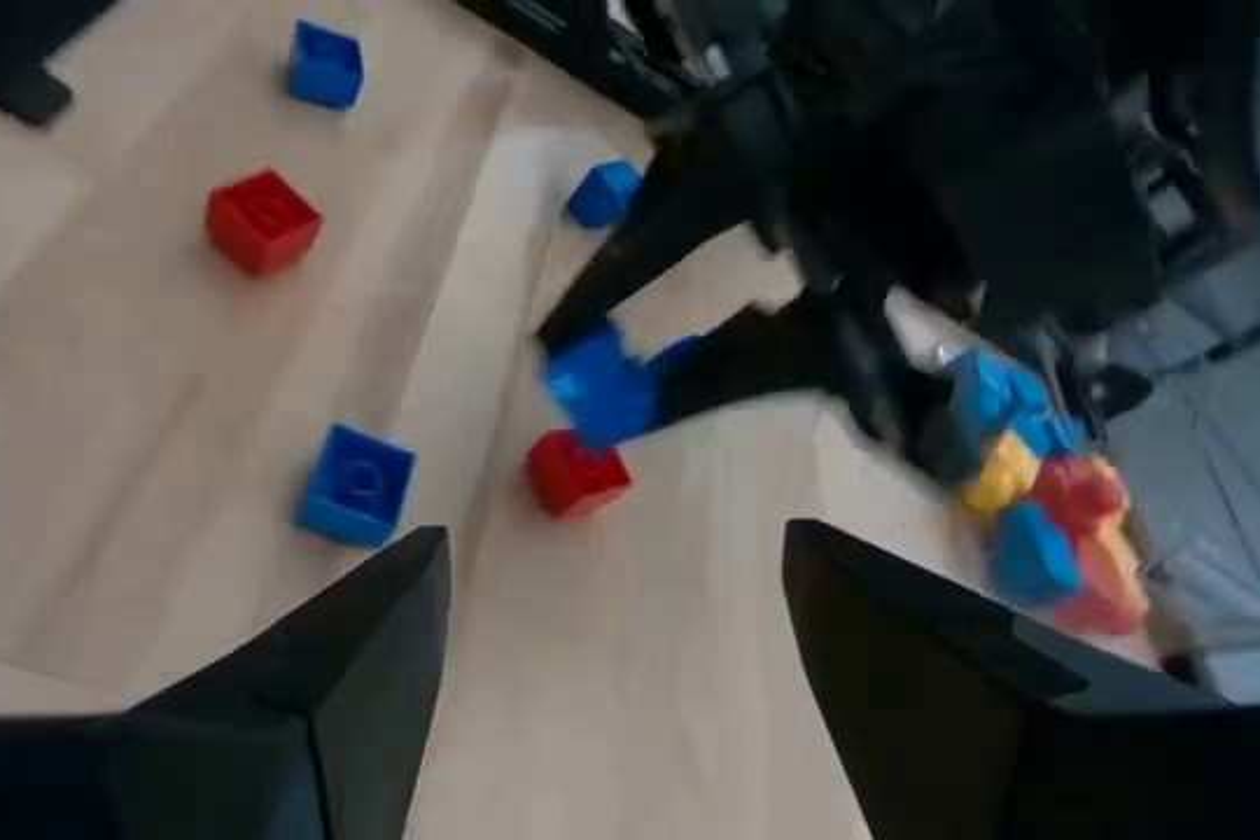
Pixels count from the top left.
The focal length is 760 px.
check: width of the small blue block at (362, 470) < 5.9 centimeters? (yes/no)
Yes
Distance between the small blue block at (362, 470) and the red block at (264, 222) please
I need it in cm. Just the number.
11.2
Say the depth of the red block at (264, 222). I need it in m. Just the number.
0.299
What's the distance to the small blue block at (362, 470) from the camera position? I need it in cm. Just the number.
26.4
